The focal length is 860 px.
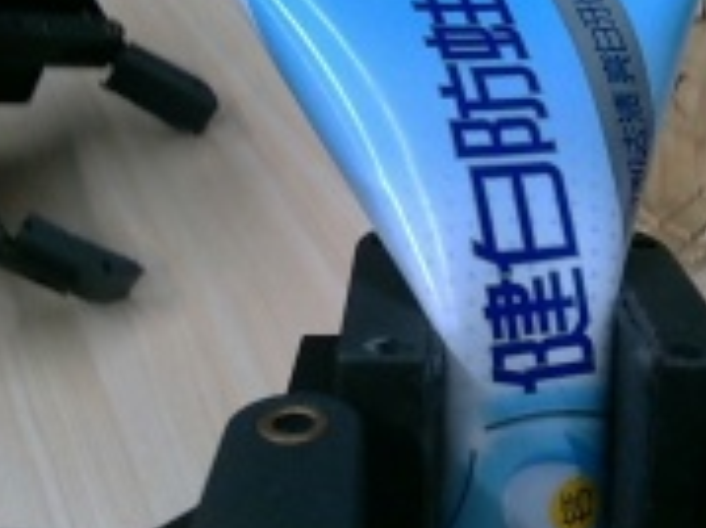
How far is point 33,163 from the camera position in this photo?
1.177 feet

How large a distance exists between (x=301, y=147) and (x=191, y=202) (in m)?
0.05

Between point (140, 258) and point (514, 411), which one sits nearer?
point (514, 411)

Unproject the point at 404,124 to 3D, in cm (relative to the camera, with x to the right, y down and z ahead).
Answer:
(0.5, -1.4, 8.4)

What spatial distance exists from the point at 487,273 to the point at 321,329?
19.9 cm

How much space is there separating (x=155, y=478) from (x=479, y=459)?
0.20 metres

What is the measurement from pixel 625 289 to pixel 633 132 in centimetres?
1.6

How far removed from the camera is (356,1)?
0.09 m

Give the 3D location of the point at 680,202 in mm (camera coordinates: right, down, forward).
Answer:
(90, -17, 228)

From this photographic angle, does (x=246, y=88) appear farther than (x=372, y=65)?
Yes

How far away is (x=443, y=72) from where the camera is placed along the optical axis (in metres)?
0.09

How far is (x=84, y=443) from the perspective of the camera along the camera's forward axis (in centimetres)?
27.2

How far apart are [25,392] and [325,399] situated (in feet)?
0.79

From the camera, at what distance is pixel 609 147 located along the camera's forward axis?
0.08 m

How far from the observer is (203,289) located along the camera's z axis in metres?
0.30

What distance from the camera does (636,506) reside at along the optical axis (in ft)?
0.25

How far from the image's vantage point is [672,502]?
7.3 cm

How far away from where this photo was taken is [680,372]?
6.9cm

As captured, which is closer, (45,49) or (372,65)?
(372,65)

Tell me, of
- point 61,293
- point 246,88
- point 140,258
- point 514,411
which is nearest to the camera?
point 514,411

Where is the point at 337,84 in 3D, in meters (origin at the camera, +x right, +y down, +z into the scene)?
(-0.001, -0.018, 0.086)

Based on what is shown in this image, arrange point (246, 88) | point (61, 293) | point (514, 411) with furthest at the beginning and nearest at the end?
point (246, 88) → point (61, 293) → point (514, 411)

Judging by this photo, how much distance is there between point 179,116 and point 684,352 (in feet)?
0.94
